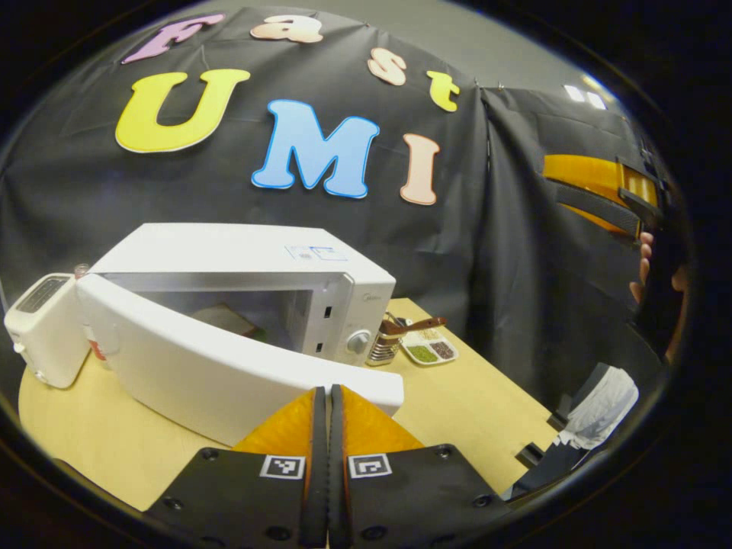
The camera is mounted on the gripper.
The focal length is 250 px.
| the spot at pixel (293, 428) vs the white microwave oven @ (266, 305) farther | the white microwave oven @ (266, 305) |
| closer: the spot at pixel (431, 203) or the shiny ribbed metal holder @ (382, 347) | the shiny ribbed metal holder @ (382, 347) |
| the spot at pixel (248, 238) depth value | 40 cm |
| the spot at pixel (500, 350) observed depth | 96 cm |
